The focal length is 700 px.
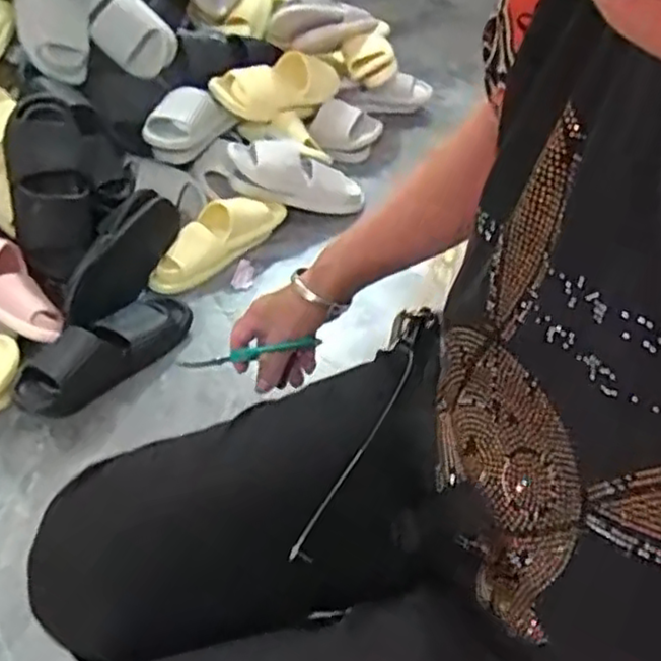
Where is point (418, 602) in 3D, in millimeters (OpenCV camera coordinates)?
(53, 165, 423)

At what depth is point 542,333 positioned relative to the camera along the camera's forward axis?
293 mm

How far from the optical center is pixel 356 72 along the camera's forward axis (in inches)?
62.95

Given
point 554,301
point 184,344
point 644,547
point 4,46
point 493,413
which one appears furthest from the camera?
point 4,46

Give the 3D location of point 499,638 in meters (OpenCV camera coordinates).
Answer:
(0.099, 0.180, 0.409)

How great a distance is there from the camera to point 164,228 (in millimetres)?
1254

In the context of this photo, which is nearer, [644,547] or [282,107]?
[644,547]

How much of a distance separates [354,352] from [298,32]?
32.85 inches

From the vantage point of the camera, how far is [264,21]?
160.4 centimetres

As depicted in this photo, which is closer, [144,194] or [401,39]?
[144,194]

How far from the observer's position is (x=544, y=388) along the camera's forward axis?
299 mm

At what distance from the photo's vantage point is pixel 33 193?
115.0 centimetres

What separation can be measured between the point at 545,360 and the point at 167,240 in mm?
1053

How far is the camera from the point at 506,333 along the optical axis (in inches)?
12.45

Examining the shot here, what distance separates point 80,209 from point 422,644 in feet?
3.139

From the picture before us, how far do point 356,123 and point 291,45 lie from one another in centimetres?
21.4

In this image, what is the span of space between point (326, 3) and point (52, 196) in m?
0.740

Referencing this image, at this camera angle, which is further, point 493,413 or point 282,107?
point 282,107

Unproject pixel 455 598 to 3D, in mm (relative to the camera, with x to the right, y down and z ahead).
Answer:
(76, 162, 422)

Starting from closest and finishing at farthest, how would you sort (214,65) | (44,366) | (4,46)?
(44,366) → (4,46) → (214,65)

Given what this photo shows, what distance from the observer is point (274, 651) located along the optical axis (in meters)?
0.404

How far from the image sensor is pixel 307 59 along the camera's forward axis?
1.480 meters

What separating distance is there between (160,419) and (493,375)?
796 millimetres
